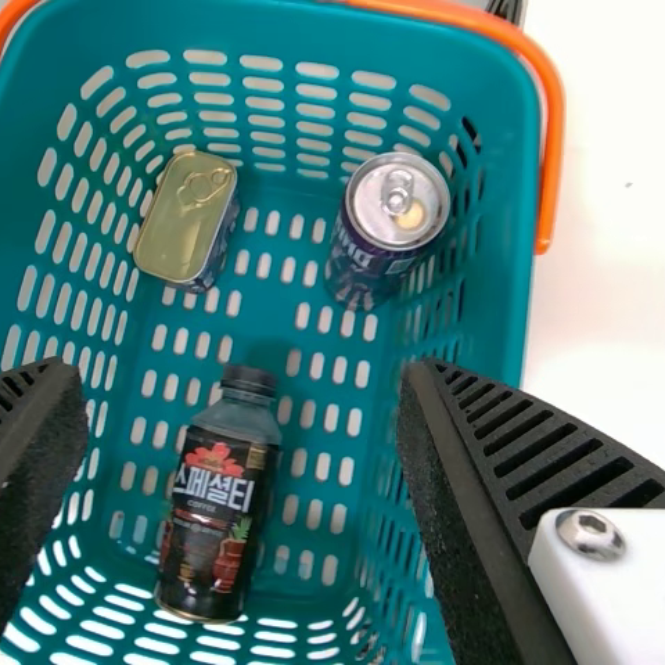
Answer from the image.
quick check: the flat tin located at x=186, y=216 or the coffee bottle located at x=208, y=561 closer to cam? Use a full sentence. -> Of the coffee bottle located at x=208, y=561 and the flat tin located at x=186, y=216, the one nearer the lens is the coffee bottle.
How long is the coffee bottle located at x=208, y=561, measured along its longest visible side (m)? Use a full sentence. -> From one end to the other, the coffee bottle located at x=208, y=561 is roughly 0.162 m.
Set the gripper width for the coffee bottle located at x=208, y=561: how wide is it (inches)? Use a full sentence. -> The width across the coffee bottle located at x=208, y=561 works out to 2.4 in.
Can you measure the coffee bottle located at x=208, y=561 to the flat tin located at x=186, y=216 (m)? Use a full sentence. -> The straight-line distance between the coffee bottle located at x=208, y=561 and the flat tin located at x=186, y=216 is 0.234 m.
